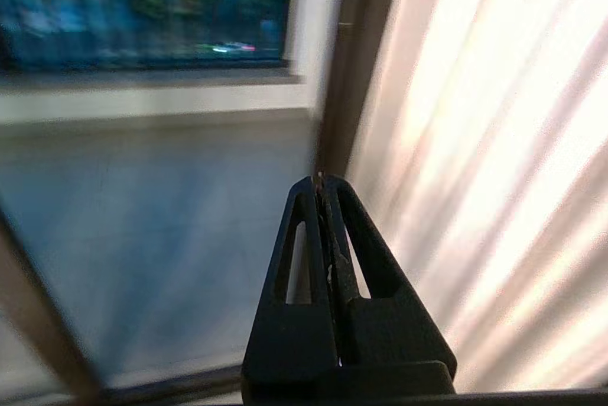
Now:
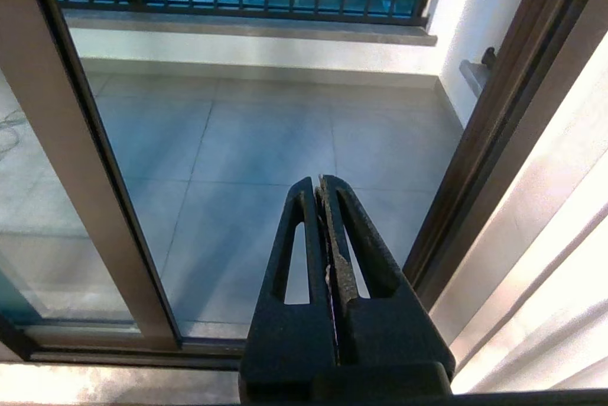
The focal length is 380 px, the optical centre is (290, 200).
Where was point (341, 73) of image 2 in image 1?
[224, 113]
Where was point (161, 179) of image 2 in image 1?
[62, 243]
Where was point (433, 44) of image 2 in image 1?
[299, 81]
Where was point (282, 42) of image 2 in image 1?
[164, 92]
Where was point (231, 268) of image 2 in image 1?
[148, 316]
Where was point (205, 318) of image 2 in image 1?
[130, 368]
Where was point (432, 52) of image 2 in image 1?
[300, 88]
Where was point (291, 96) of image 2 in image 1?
[180, 141]
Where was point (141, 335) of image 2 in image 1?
[69, 401]
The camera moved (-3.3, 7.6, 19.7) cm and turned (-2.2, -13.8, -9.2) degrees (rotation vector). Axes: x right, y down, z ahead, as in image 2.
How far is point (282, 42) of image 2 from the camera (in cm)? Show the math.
In image 1: (164, 92)
Lens distortion: small
Without the rotation = (164, 92) rotated by (2.2, 13.8, 9.2) degrees = (278, 70)
Disparity in y = 70 - 42 = 28 px
Pixels from centre = 70 - 200 = -130 px
Depth = (focal length * move down - pixels from centre * move ahead) / disparity = (380 * 7.6 - (-130) * 19.7) / 28 = (2888 - (-2561)) / 28 = 5449 / 28 = 194.6 cm
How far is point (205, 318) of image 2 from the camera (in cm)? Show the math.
In image 1: (130, 368)
Lens distortion: small
Without the rotation = (130, 368) rotated by (2.2, 13.8, 9.2) degrees = (210, 321)
Disparity in x = 210 - 205 = 5 px, too small to triangulate
Depth ≈ 112.3 cm
